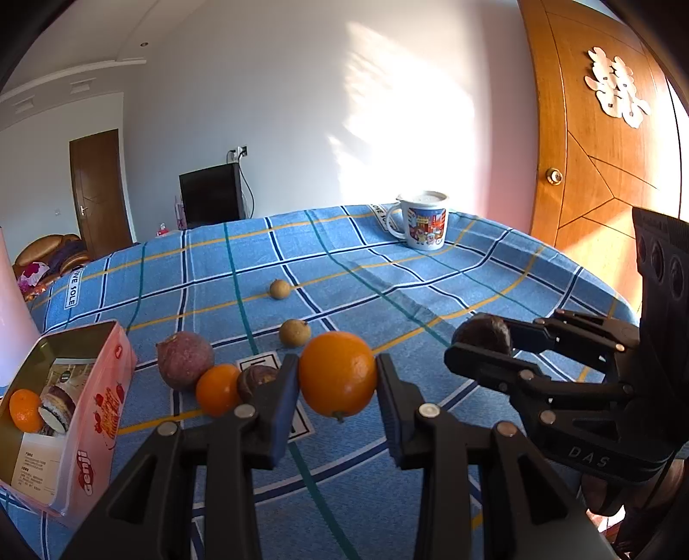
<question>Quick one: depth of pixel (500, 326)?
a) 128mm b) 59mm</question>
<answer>a</answer>
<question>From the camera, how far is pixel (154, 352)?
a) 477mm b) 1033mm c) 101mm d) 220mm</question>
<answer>d</answer>
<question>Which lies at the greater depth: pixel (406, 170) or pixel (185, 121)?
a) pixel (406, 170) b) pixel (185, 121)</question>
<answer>b</answer>
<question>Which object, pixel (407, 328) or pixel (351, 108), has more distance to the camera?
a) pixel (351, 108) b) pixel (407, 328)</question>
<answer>a</answer>
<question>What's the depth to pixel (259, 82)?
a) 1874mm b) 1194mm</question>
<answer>b</answer>
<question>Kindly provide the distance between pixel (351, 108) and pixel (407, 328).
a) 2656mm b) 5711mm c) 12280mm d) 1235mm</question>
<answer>d</answer>
